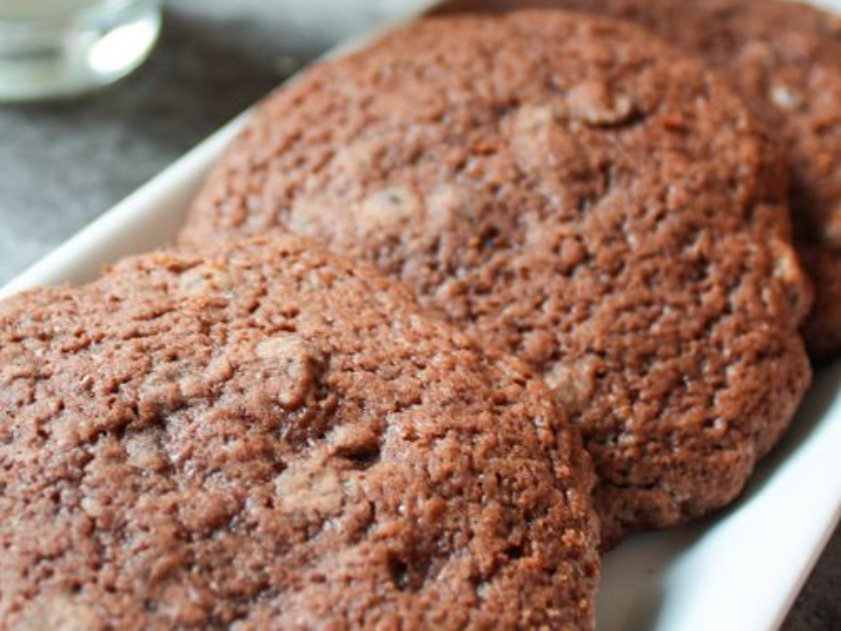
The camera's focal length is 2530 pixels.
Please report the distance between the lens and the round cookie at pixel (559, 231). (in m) 0.354 m
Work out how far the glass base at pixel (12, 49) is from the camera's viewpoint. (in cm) 44.5 cm
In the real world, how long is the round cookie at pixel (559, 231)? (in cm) 8.3 cm
